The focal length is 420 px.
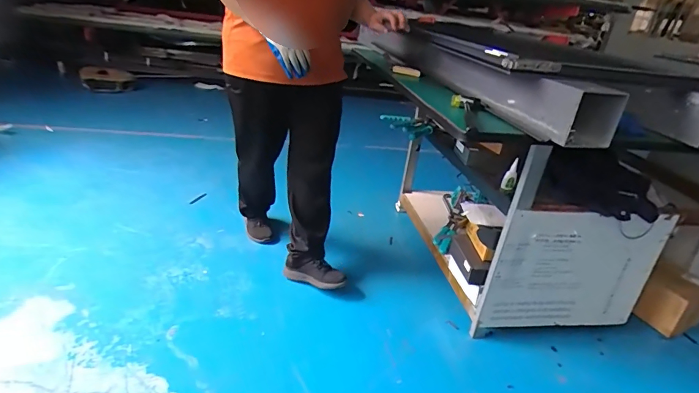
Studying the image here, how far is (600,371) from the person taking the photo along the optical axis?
51.61 inches

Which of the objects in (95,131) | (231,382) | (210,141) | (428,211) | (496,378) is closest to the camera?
(231,382)

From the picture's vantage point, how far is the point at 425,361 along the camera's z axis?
1.267 metres

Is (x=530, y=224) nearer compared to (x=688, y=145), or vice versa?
(x=688, y=145)

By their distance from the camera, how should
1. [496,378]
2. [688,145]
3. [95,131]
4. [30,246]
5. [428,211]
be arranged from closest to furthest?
[688,145] → [496,378] → [30,246] → [428,211] → [95,131]

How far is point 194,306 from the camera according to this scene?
4.362 ft

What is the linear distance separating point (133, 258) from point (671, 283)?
6.144ft

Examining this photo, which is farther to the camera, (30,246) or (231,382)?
(30,246)

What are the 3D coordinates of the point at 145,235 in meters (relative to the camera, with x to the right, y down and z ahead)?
(-0.772, 0.150, 1.578)

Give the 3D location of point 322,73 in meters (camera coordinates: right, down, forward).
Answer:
(-0.081, -0.363, 1.229)

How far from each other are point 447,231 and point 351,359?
71.6 centimetres

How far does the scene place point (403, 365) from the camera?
1.241 meters

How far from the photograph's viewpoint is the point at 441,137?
1689 millimetres

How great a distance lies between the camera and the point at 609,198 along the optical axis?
3.971 feet

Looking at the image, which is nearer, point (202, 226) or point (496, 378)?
point (496, 378)

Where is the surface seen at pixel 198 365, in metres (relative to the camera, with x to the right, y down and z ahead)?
(-0.415, 0.464, 1.145)

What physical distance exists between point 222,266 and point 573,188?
4.031 ft

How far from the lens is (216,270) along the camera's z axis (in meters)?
1.491

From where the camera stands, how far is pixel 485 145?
4.606 ft

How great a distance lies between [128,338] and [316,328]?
54.3 cm

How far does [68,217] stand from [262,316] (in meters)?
0.919

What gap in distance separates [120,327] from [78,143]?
4.363 ft

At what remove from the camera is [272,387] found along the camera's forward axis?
43.54 inches
